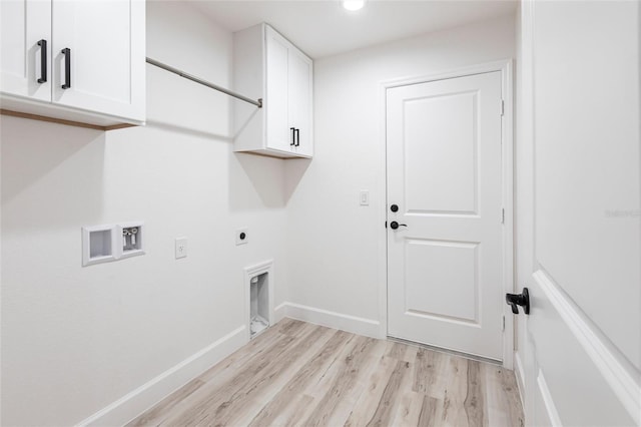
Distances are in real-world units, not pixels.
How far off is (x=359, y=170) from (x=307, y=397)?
1.69 m

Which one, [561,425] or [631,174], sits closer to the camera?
[631,174]

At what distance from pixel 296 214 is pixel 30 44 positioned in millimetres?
2089

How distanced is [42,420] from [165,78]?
1.77 metres

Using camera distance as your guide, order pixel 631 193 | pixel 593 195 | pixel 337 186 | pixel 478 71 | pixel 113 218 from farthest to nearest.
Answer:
pixel 337 186, pixel 478 71, pixel 113 218, pixel 593 195, pixel 631 193

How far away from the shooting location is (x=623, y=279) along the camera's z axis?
292mm

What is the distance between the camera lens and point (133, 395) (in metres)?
1.64

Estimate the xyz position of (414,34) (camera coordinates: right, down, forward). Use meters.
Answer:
(0.72, -1.37, 2.34)

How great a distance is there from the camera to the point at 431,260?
2355 millimetres

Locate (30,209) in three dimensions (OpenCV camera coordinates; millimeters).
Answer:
(-1200, -15, 1260)

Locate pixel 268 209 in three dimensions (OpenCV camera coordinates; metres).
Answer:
(-0.46, -0.03, 2.70)

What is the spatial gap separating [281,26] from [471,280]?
2.31m

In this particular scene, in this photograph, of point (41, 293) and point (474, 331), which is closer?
point (41, 293)

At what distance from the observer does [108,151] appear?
1523 mm

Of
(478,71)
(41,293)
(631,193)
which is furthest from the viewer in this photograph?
(478,71)

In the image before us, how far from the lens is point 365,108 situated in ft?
8.34

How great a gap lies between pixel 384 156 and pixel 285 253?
1.29 m

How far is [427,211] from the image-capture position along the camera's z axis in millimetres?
2355

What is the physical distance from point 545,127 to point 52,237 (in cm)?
178

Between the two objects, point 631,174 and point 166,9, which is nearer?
point 631,174

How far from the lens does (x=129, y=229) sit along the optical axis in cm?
164

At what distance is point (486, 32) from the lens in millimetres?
2145

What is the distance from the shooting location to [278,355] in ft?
7.45
